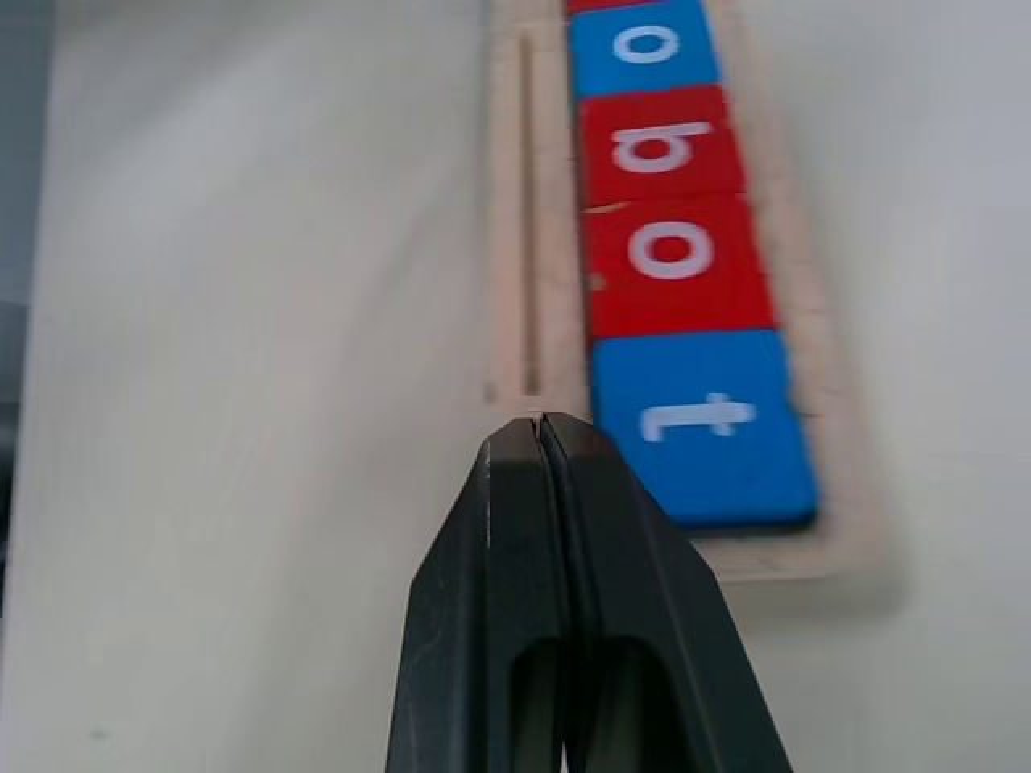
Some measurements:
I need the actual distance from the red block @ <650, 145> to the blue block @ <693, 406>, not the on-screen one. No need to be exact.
Roughly 6 cm
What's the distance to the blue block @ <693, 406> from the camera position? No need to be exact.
Roughly 11 cm
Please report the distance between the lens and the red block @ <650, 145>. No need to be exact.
Roughly 13 cm
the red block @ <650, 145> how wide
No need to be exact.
Roughly 3 cm
